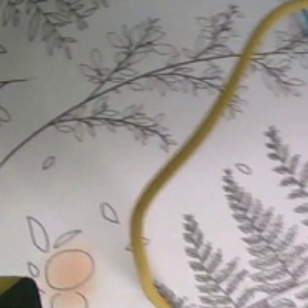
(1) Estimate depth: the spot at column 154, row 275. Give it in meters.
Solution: Approximately 0.179 meters.
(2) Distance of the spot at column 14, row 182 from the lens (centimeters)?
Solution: About 16.7 centimeters from the camera.
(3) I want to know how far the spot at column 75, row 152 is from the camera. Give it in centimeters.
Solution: Close to 17.1 centimeters.
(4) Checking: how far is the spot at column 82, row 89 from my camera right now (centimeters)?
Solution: Maybe 17.0 centimeters.
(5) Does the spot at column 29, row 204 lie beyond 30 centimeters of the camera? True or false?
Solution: False.
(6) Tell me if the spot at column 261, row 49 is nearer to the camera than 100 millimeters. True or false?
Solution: False.
